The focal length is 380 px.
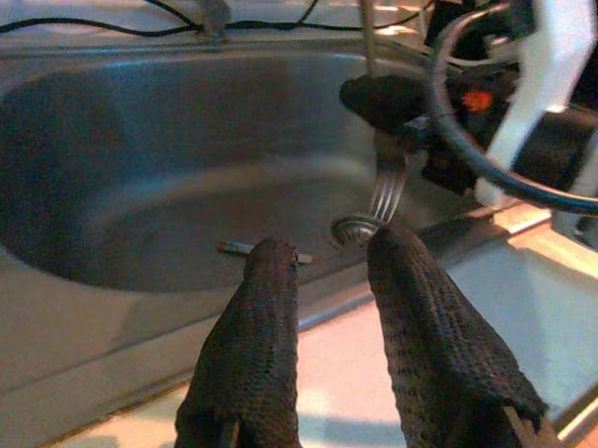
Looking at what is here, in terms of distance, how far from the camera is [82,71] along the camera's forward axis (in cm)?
36.1

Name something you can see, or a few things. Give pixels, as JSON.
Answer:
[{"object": "fork", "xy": [385, 187]}]

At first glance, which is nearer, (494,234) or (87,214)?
(494,234)

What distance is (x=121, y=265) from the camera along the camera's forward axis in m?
0.387

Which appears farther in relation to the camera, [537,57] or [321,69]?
[321,69]

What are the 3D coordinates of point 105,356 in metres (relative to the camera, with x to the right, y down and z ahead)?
(-0.067, 0.043, 0.127)

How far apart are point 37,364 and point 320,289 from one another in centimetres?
10.3

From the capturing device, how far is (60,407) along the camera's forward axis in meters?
0.113

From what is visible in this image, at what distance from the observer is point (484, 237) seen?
8.02 inches

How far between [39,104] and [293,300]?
361 millimetres

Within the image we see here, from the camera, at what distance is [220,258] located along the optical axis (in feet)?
1.386

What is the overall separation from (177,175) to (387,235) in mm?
431

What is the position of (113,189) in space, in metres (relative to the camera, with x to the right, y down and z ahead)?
(-0.218, -0.047, 0.432)

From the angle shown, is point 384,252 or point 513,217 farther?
point 513,217

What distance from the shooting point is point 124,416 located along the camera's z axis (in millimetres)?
113

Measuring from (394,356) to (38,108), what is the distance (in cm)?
37.7

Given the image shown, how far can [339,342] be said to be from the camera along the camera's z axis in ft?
0.465

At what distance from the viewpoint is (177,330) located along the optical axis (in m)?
0.138
